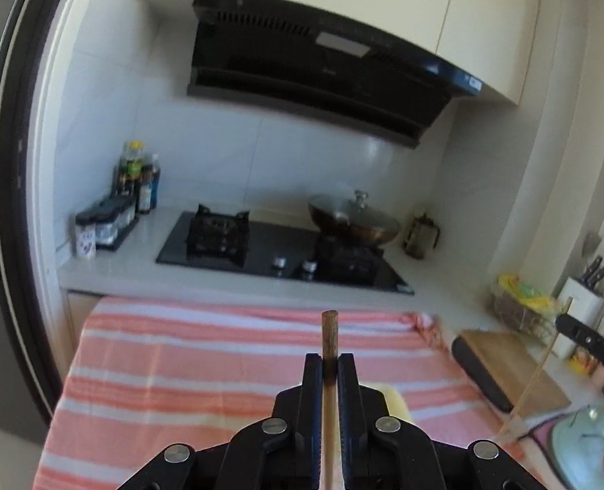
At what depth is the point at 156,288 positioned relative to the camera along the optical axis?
0.66 meters

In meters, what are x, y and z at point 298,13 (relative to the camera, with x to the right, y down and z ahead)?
(-0.023, -0.615, 0.666)

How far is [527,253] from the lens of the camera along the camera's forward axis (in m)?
0.94

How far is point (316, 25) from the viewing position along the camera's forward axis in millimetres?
694

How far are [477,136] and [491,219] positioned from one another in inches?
14.21

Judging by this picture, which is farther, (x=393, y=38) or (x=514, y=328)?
(x=514, y=328)

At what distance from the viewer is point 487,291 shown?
95.9 cm

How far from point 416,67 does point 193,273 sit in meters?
0.85

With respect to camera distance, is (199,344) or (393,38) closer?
(199,344)

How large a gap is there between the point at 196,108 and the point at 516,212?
46.15 inches

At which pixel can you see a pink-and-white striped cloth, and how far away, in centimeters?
(176,379), 48.5 centimeters

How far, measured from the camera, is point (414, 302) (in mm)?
876

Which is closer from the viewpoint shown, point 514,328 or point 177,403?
point 177,403

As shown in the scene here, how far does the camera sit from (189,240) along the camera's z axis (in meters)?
0.88

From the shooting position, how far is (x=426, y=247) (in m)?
1.26

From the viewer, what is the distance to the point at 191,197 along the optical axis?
1.17 m

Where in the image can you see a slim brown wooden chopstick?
(329,405)

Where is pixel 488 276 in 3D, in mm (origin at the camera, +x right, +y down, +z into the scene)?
(639, 94, 945)

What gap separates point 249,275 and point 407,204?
2.780 ft
